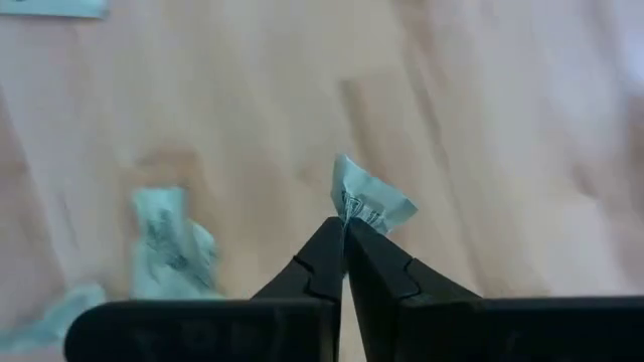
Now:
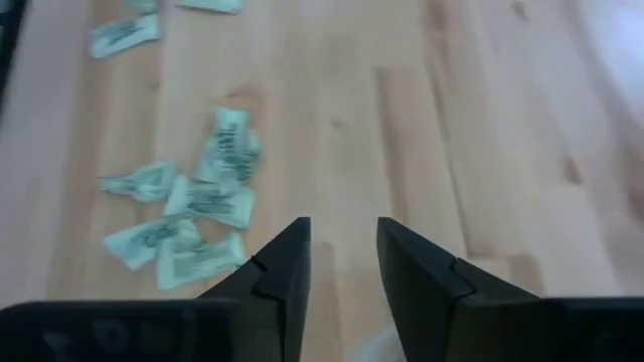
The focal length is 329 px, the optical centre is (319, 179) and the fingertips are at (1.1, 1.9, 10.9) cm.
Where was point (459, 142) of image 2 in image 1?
[458, 165]
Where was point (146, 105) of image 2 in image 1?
[19, 200]
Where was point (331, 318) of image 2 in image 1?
out of view
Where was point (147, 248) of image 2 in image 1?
out of view
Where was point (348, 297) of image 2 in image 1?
out of view
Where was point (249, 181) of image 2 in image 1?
[212, 283]
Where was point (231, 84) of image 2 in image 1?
[141, 147]
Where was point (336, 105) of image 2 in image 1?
[298, 142]
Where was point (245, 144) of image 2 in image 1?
[193, 243]
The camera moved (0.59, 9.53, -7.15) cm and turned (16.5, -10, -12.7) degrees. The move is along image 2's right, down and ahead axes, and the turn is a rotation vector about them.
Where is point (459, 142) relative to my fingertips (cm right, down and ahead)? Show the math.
In image 1: (458, 165)
Lens distortion: small
Without the rotation = (458, 165) rotated by (-16.5, 10, 12.7) degrees = (529, 308)
Disparity in y = 308 - 142 = 166 px
Pixels from centre = 308 - 179 = 129 px
Depth = (focal length · move down - pixels from centre · move ahead) / disparity = (329 · 9.53 - 129 · (-7.15)) / 166 = (3135.37 - (-922.35)) / 166 = 4057.72 / 166 = 24.4 cm
Right of the camera = (x - centre x) · depth / focal length = (459 - 319) · 24.4 / 329 = 10.4 cm
Down from the camera = (y - centre y) · depth / focal length = (142 - 179) · 24.4 / 329 = -2.7 cm
Offset = (right, down, depth) - fingertips = (10.4, -2.7, 24.4) - (1.1, 1.9, 10.9) = (9.3, -4.6, 13.5) cm
Between the fingers? no
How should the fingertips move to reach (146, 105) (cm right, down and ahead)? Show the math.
In image 1: (19, 200)
Lens distortion: small
Without the rotation = (19, 200) rotated by (-16.5, 10, 12.7) degrees = (96, 234)
Disparity in y = 234 - 105 = 129 px
Pixels from centre = 234 - 179 = 55 px
Depth = (focal length · move down - pixels from centre · move ahead) / disparity = (329 · 9.53 - 55 · (-7.15)) / 129 = (3135.37 - (-393.25)) / 129 = 3528.62 / 129 = 27.4 cm
Right of the camera ≈ -14.6 cm
Down from the camera ≈ -6.2 cm
Offset = (right, down, depth) - fingertips = (-14.6, -6.2, 27.4) - (1.1, 1.9, 10.9) = (-15.7, -8.1, 16.5) cm
Between the fingers? no
